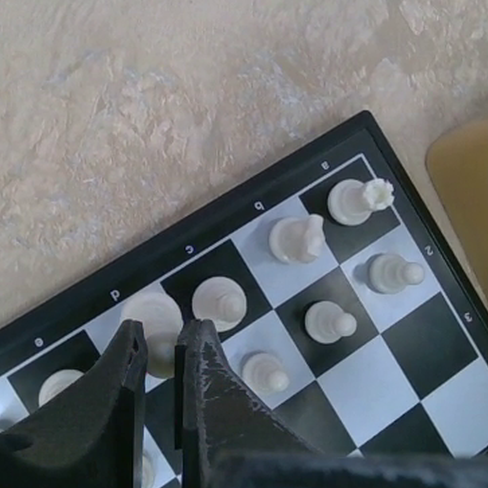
> Set the gripper width for the corner square located at (428,339): how wide is it, in centimetres?
3.0
> Give me the depth of the board. [centimetres]
22.7
> What's the z-distance of the white pawn located at (356,198) from the camera, in centimetres?
21.6
